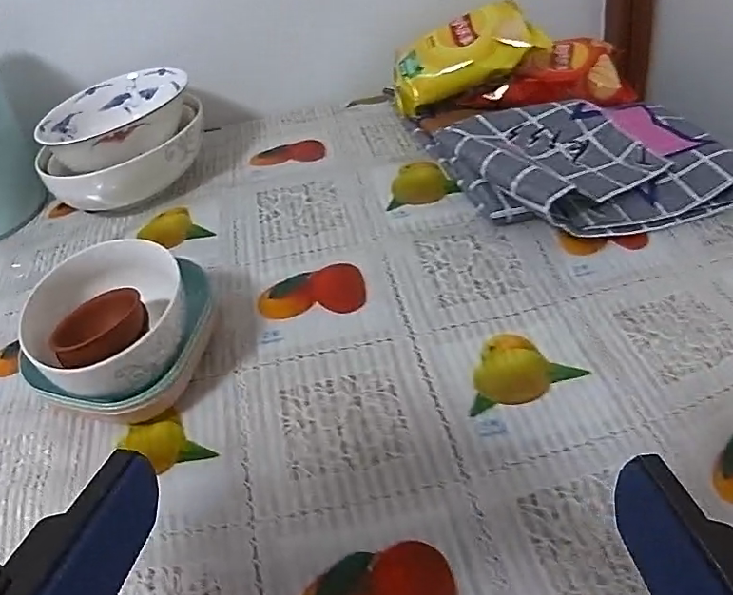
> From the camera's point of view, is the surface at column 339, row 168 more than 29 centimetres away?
yep
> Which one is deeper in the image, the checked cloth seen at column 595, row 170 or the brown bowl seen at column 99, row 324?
My answer is the checked cloth.
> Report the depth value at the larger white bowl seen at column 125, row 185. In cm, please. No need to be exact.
Around 53 centimetres.
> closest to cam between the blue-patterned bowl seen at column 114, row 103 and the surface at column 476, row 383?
The surface at column 476, row 383.
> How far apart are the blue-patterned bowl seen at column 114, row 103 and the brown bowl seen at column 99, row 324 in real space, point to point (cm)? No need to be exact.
Straight line: 39 centimetres.
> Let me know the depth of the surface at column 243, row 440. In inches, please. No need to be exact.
14 inches from the camera.
